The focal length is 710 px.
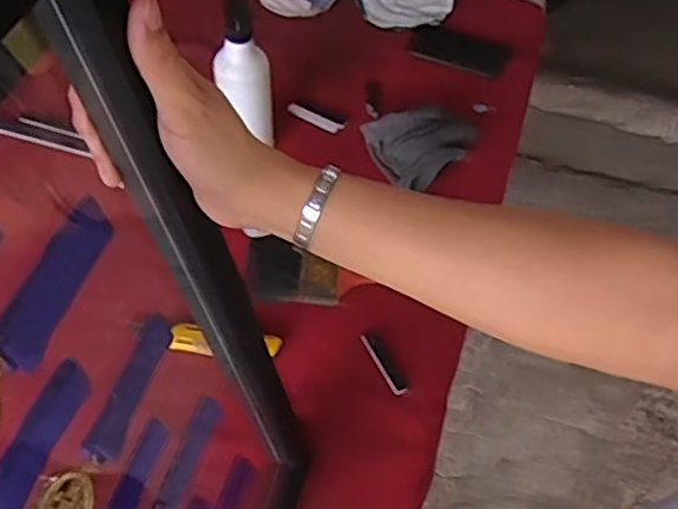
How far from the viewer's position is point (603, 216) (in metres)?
1.989

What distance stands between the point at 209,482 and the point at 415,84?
0.689 metres

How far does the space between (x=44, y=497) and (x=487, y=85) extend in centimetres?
90.7

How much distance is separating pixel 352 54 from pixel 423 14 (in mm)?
143

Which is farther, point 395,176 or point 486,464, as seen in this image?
point 486,464

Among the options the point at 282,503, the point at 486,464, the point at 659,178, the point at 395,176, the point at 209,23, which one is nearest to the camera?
the point at 282,503

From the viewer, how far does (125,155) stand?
1.350 feet

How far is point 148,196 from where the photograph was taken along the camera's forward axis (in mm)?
433

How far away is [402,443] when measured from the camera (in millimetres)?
750

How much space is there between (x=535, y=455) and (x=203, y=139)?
1.326m

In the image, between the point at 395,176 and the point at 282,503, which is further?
the point at 395,176

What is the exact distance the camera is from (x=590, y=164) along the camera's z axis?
6.740 ft

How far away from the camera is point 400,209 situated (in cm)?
40.3

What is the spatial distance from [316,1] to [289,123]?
0.921ft

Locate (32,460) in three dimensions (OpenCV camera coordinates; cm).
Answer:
(-14.4, 9.7, 34.0)

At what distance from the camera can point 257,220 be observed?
41.9 centimetres

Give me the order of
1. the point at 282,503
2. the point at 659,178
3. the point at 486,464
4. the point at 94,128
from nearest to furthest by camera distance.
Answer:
the point at 94,128 < the point at 282,503 < the point at 486,464 < the point at 659,178

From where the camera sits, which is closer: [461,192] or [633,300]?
[633,300]

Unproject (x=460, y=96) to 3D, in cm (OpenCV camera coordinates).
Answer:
(18.8, -24.4, 110.3)

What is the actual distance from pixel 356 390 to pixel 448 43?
61.9cm

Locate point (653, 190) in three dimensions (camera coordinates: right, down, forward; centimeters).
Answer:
(90.3, -18.3, 200.8)

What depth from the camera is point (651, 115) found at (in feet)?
6.919

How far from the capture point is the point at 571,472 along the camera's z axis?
1482 millimetres
